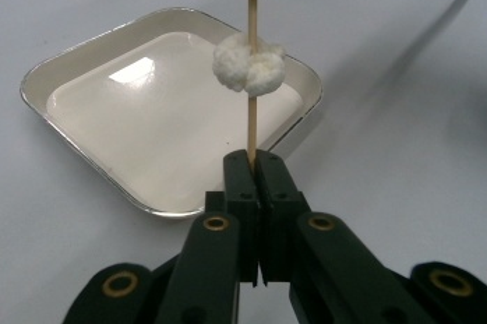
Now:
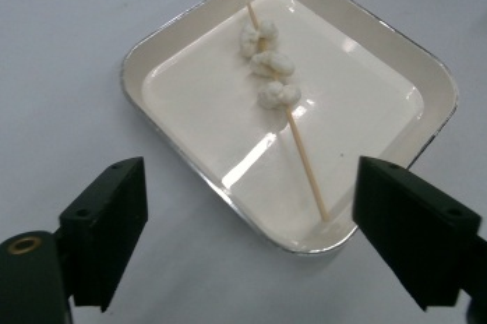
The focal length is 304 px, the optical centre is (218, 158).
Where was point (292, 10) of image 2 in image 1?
[190, 42]
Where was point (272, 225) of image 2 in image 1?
[158, 203]
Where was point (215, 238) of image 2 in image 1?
[101, 219]
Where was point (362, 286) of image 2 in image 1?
hidden
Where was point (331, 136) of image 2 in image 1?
[219, 129]
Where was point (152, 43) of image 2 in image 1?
[58, 63]
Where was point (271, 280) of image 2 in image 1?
[154, 253]
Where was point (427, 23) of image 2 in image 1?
[305, 49]
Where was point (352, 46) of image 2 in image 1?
hidden
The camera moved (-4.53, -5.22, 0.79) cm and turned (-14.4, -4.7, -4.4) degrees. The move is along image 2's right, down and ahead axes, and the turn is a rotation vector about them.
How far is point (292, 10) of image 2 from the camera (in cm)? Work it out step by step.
Same point in image 1: (190, 42)
Lens distortion: small
Without the rotation = (190, 42) rotated by (14.4, 4.7, 4.4) degrees = (226, -58)
Disparity in y = -58 - 10 = -68 px
Pixels from centre = -58 - 158 = -216 px
Depth = (focal length · move down - pixels from centre · move ahead) / disparity = (304 · (-5.22) - (-216) · 0.79) / (-68) = (-1586.88 - (-170.64)) / (-68) = -1416.24 / (-68) = 20.8 cm
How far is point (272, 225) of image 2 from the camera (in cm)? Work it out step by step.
Same point in image 1: (158, 203)
Lens distortion: small
Without the rotation = (158, 203) rotated by (14.4, 4.7, 4.4) degrees = (184, 122)
Disparity in y = 122 - 225 = -103 px
Pixels from centre = 122 - 158 = -36 px
Depth = (focal length · move down - pixels from centre · move ahead) / disparity = (304 · (-5.22) - (-36) · 0.79) / (-103) = (-1586.88 - (-28.44)) / (-103) = -1558.44 / (-103) = 15.1 cm
